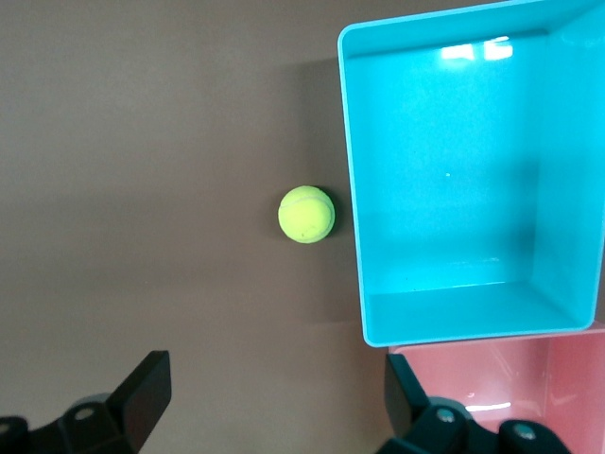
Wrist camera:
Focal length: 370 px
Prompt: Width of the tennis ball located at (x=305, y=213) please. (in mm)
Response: 65 mm.

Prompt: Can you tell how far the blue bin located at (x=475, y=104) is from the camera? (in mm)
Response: 417 mm.

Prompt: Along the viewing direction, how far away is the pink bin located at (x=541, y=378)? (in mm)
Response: 520 mm.

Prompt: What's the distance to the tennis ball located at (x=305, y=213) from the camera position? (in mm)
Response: 418 mm.

